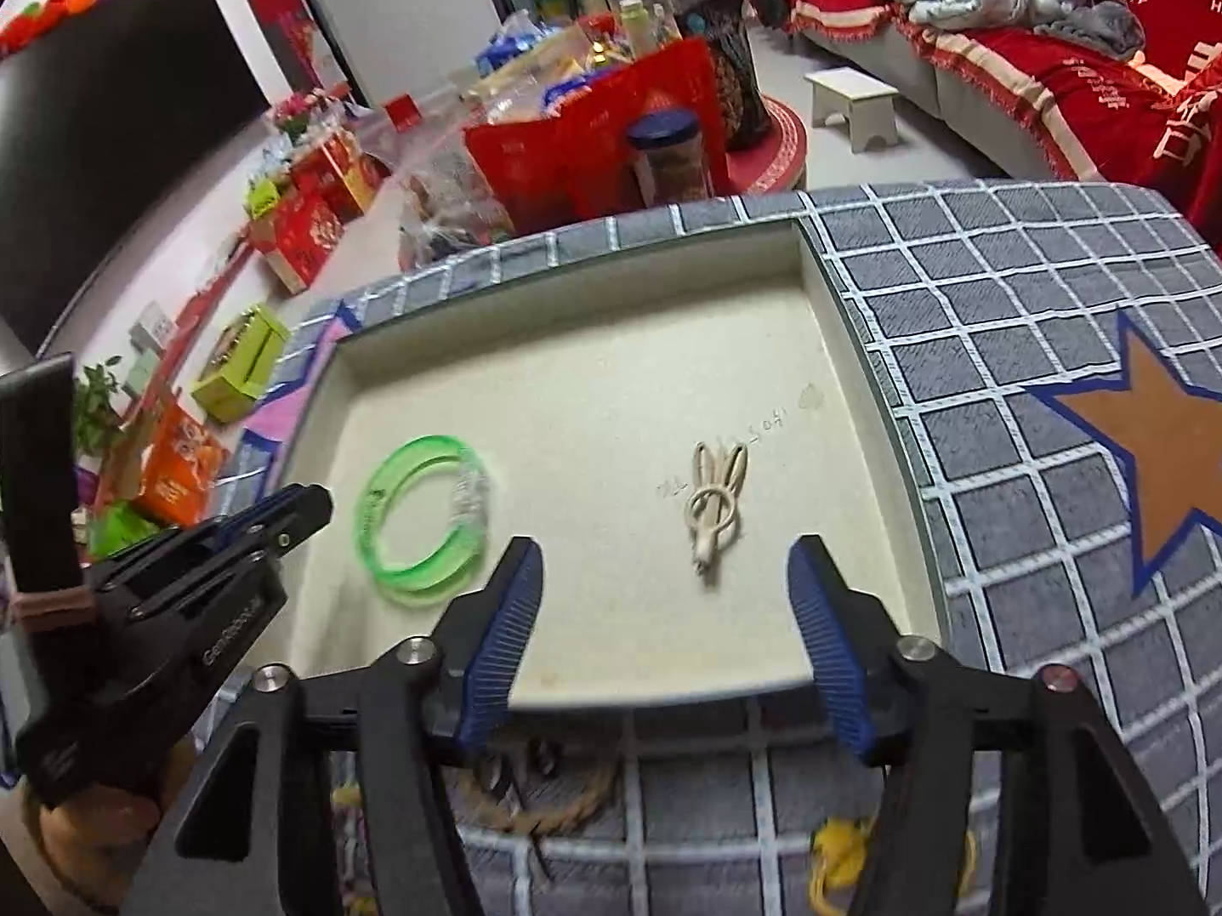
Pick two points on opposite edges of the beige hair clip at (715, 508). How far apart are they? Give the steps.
True span ≈ 2.0 cm
Edge pixels: (686, 504), (737, 511)
Apparent span = √((737 − 686)² + (511 − 504)²) = 51 px
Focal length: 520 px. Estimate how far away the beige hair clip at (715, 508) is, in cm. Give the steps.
Depth = focal length × true span / apparent span = 520 × 2.0 / 51 = 20.4 cm
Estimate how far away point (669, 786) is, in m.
0.143
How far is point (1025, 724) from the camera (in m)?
0.057
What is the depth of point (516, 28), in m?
0.779
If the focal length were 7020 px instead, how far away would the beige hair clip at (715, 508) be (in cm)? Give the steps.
Depth = focal length × true span / apparent span = 7020 × 2.0 / 51 = 275.3 cm
